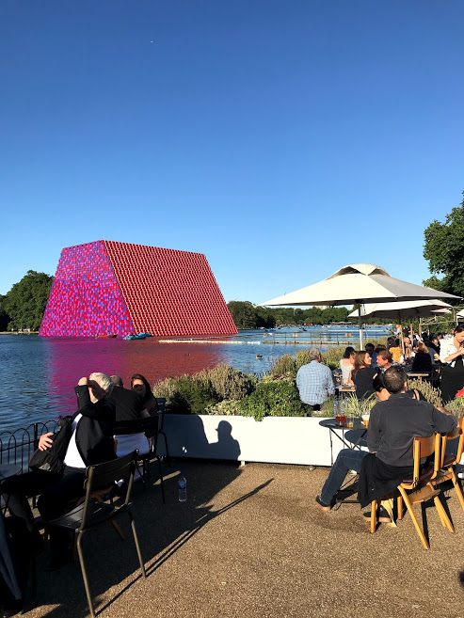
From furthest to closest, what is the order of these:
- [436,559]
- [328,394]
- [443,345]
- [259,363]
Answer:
1. [259,363]
2. [443,345]
3. [328,394]
4. [436,559]

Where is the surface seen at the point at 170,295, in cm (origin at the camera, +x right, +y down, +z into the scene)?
(-904, -195, 7069)

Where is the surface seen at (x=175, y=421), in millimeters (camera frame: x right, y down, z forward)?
(-715, 1431, 6059)

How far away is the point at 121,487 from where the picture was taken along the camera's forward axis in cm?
430

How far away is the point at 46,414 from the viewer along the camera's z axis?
11953 mm

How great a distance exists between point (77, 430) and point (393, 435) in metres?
2.37

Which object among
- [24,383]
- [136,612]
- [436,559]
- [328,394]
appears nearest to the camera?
[136,612]

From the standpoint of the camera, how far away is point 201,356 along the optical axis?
1282 inches

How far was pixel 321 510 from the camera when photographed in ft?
14.0

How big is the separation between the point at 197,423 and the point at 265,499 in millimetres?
1616

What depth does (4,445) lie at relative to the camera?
842 cm

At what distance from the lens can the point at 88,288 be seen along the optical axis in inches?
2734

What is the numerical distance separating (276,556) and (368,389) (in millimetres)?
3073

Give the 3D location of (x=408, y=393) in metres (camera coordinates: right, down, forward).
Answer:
(1.38, 0.66, 3.72)

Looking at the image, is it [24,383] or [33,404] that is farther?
[24,383]

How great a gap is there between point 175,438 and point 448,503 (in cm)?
318

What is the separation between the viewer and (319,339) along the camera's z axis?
56500 millimetres

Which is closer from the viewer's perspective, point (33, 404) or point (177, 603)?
point (177, 603)

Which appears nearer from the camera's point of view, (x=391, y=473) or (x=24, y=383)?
(x=391, y=473)

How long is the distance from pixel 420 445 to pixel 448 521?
32.8 inches

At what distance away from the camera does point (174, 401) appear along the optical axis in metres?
6.44

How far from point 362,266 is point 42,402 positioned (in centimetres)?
1058

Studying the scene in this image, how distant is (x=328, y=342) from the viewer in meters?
47.0
